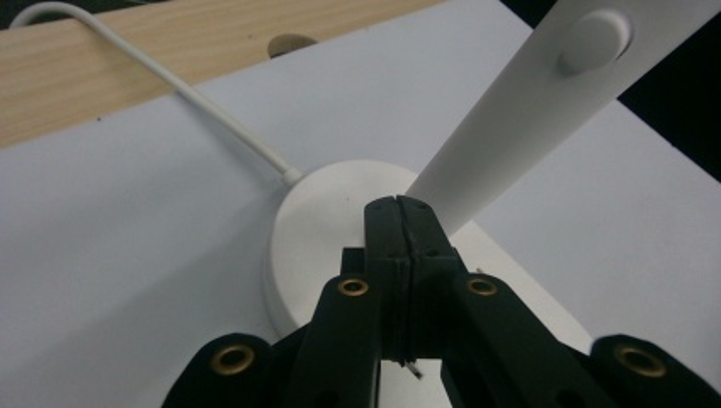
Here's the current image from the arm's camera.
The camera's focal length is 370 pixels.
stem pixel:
<510, 109>
